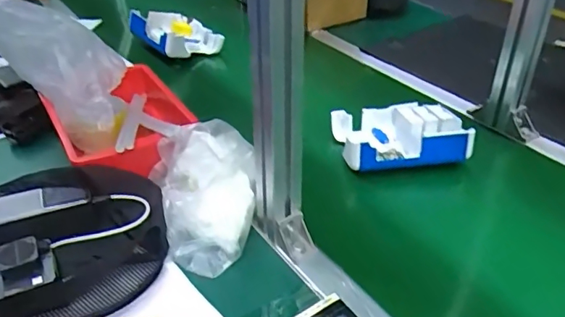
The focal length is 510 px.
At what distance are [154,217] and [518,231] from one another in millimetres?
524

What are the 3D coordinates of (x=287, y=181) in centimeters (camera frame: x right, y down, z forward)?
(0.6, 2.7, 60.6)

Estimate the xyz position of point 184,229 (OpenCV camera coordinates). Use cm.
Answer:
(-11.6, 8.4, 60.9)

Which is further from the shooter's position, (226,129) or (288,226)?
(226,129)

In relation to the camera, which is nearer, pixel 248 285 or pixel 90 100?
pixel 248 285

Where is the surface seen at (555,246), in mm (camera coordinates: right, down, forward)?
(400, 129, 754)

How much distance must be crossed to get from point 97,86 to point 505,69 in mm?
615

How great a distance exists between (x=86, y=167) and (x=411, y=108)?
0.488m

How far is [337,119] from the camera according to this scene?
81.7 cm

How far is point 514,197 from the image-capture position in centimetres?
78.2

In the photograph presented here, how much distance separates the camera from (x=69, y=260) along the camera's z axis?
0.595 meters

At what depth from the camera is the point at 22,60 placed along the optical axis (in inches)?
30.27

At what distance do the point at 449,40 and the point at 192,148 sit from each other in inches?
26.38

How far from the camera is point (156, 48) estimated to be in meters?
1.123

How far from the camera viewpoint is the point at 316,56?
3.385 ft

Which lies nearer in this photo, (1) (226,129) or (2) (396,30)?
(1) (226,129)

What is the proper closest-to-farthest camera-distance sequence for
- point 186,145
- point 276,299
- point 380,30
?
point 276,299, point 186,145, point 380,30

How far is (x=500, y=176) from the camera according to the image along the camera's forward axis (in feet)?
2.588

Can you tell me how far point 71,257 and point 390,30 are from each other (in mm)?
1004

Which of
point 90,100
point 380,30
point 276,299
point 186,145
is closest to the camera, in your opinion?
point 276,299

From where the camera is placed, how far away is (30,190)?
2.156 ft

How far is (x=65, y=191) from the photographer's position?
26.67 inches

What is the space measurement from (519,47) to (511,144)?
0.150 meters
